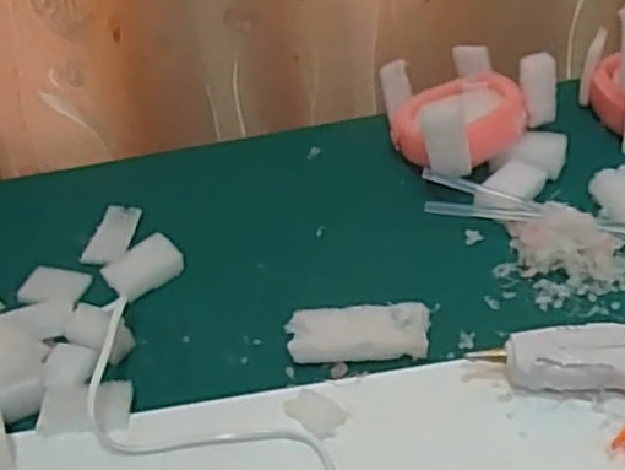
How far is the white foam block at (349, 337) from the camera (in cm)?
52.6
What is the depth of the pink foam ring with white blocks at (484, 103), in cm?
66.1
